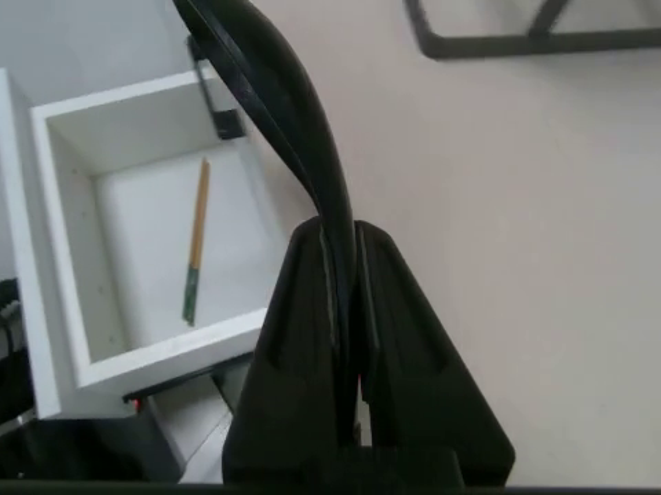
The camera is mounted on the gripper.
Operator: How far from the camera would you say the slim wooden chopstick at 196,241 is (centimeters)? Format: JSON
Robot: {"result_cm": 58.7}
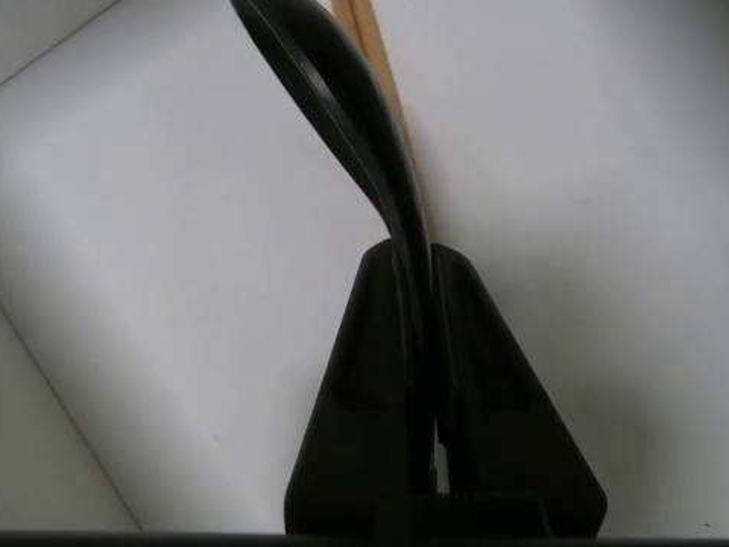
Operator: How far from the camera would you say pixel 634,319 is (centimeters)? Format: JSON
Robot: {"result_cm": 13.6}
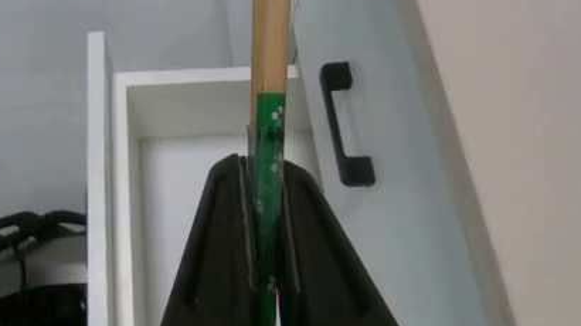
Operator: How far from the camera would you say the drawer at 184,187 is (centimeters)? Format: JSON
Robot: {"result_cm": 60.8}
